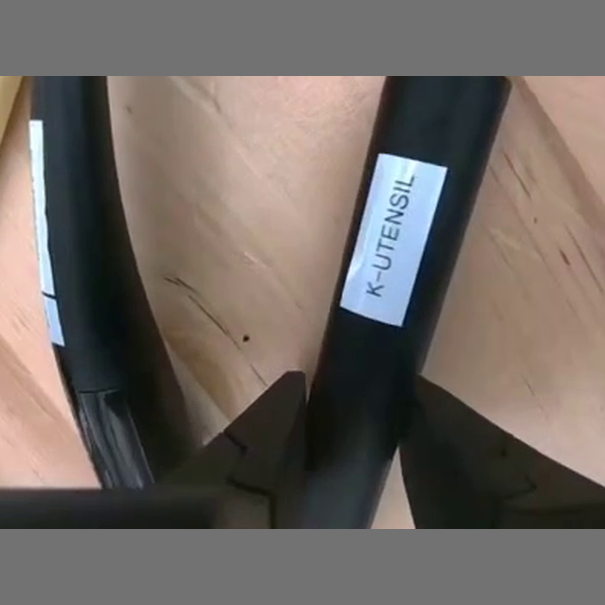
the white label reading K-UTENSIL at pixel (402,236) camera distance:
81 mm
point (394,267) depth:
82 mm
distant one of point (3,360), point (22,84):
point (3,360)
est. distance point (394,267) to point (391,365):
18 mm
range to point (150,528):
34 mm
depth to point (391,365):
88 mm
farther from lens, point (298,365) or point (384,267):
point (298,365)
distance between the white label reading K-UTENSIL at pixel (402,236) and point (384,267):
6 mm
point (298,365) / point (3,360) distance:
82 mm
